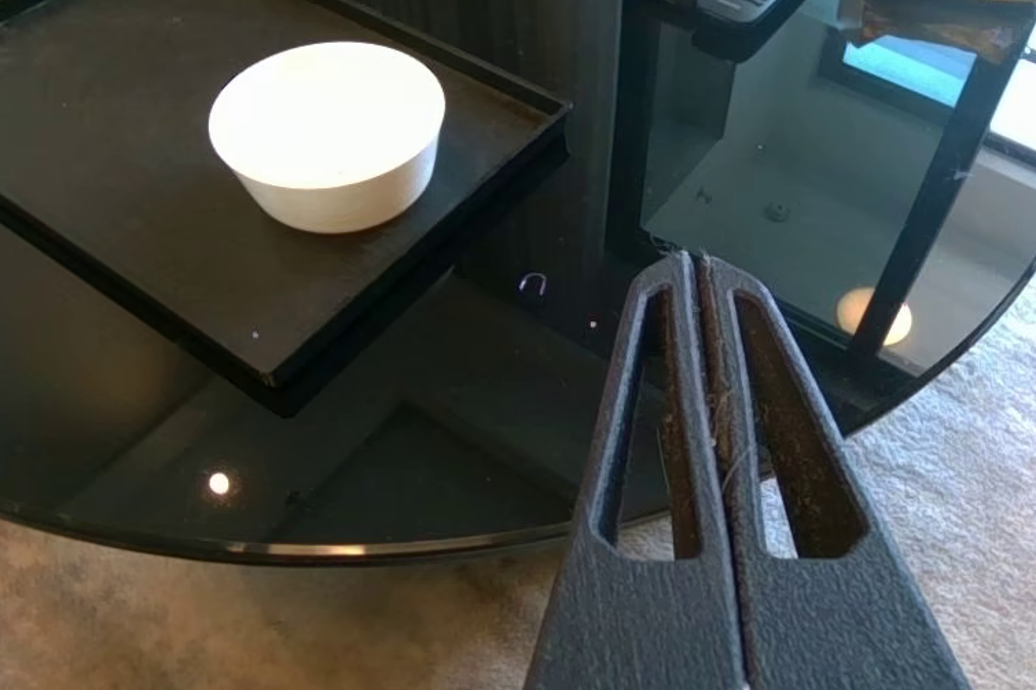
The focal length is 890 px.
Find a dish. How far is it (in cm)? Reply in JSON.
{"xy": [330, 138], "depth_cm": 47.1}
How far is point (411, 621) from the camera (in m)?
0.769
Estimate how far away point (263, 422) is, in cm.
40.7
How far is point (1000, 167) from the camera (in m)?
0.546
